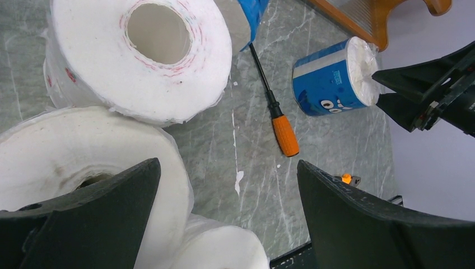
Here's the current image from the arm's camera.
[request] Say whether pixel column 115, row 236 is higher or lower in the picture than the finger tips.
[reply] lower
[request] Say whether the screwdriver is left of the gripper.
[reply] no
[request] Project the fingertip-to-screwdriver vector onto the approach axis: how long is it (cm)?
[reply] approximately 14.5 centimeters
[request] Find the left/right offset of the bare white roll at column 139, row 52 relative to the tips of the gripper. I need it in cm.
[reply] left 5.0 centimeters
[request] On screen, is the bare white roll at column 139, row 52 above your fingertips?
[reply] yes
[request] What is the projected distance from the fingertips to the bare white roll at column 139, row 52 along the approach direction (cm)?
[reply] approximately 4.3 centimeters
